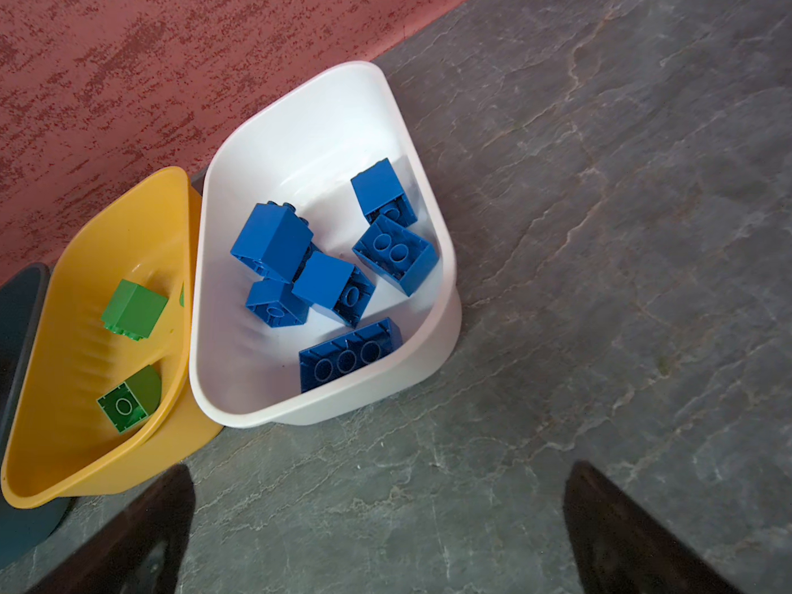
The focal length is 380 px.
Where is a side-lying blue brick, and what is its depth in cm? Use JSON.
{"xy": [393, 251], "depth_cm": 25.0}
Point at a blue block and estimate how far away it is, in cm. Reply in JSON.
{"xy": [378, 190], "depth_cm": 26.7}
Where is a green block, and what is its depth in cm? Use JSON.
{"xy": [129, 404], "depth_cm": 30.0}
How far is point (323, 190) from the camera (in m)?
0.341
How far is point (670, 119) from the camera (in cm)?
23.6
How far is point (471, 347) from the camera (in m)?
0.224
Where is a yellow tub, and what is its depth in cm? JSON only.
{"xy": [69, 456], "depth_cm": 28.6}
